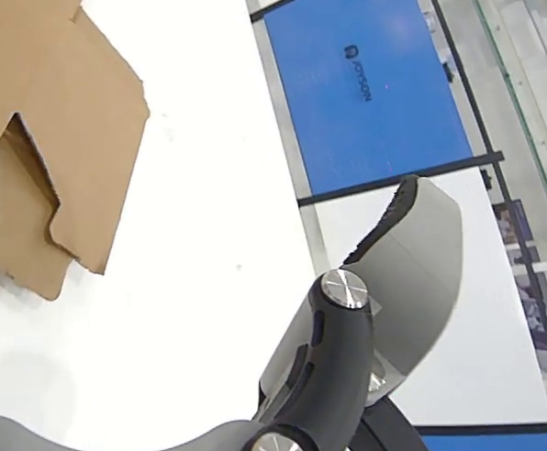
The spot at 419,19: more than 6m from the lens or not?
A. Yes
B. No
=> B
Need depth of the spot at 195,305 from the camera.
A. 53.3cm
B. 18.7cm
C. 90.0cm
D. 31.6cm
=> D
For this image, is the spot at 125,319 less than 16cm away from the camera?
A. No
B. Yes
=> A
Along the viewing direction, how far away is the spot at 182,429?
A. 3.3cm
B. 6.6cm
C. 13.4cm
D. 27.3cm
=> D
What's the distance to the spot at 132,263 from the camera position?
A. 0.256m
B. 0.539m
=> A
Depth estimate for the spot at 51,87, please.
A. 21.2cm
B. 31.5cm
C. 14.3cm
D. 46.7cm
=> A
